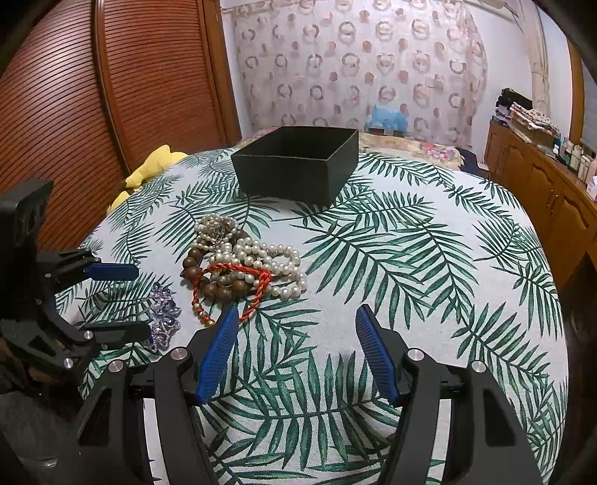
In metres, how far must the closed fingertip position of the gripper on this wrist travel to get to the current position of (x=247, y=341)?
0.050

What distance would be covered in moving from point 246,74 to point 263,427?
8.479 feet

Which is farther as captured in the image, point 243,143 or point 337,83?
point 337,83

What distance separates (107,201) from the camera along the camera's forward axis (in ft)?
2.428

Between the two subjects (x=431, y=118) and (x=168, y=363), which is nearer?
(x=168, y=363)

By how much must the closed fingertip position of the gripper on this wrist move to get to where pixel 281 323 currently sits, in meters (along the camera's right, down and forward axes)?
(-0.012, 0.015, 0.030)

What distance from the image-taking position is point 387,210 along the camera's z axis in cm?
23.5

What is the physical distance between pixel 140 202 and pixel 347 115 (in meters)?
2.023

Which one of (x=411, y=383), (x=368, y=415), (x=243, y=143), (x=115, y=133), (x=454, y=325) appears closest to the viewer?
(x=411, y=383)

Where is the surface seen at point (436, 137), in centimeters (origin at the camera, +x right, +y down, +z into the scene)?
(123.8, -101.7, 158.9)

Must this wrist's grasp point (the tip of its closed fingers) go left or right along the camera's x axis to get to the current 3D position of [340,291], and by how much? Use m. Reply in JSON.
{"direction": "right", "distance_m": 0.032}

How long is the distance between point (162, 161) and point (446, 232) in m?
0.823

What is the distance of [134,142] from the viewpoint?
76.2 cm

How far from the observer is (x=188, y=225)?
0.264 meters

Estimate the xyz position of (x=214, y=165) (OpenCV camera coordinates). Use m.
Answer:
(-0.159, -0.166, 0.402)

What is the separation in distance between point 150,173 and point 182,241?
0.606 metres

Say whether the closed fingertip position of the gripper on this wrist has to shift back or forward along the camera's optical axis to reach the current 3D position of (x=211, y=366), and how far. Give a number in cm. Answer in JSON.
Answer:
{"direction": "back", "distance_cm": 5.5}

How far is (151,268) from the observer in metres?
0.216

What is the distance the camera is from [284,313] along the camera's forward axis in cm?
16.4

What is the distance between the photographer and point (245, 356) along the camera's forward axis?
14.3 centimetres

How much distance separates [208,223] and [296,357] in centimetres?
16.3

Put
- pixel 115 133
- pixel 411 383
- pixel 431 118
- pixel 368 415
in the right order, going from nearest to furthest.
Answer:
pixel 411 383 < pixel 368 415 < pixel 115 133 < pixel 431 118

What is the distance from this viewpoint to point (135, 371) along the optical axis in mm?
63

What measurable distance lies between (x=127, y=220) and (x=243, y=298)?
0.292 m

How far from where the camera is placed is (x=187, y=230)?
0.258 metres

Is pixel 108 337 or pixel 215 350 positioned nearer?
pixel 215 350

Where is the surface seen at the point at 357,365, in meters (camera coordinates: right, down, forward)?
(0.038, 0.072, 0.129)
